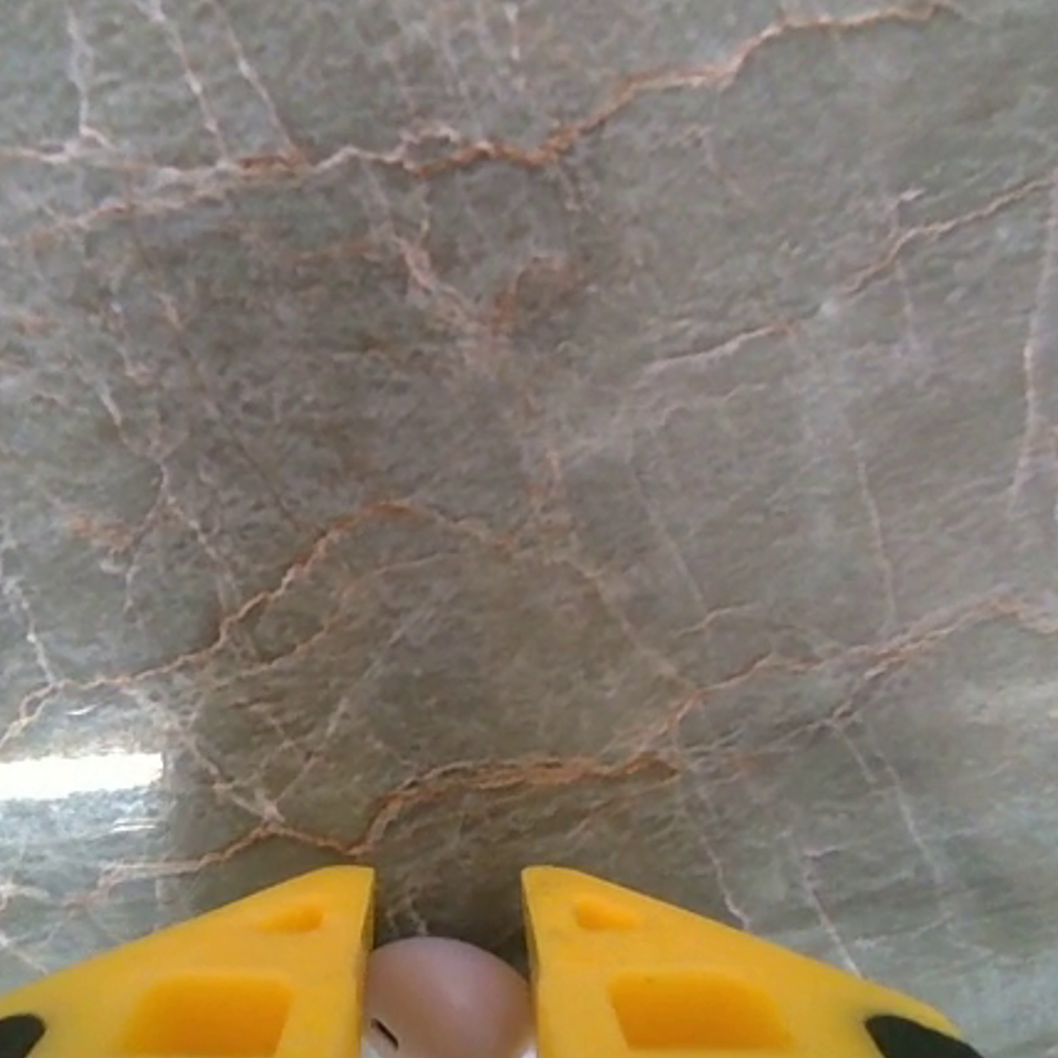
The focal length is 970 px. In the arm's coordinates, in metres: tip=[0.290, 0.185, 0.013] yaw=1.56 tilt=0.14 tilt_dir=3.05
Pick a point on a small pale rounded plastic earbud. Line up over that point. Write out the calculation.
Small pale rounded plastic earbud: at (446, 1029)
Going straight down, the gripper lands at: (453, 909)
Offset right in the picture ≈ -0.001 m
Offset up in the picture ≈ -0.006 m
Picture right, in the arm's axes = (cos(yaw), sin(yaw)) = (cos(1.56), sin(1.56)) = (0.011, 1.000)
Picture up, in the arm's axes = (-sin(yaw), cos(yaw)) = (-1.000, 0.011)
Move = offset right × picture right + offset up × picture up = -0.001 × (0.011, 1.000) + (-0.006) × (-1.000, 0.011) = (0.006, -0.001) m
Goal = tip + move = (0.290, 0.185) + (0.006, -0.001) = (0.296, 0.184) m
Length of the move = √(0.006² + (-0.001)²) = 0.006 m
Lined up before moving (within 0.02 m)? 0.006 < 0.02, so yes
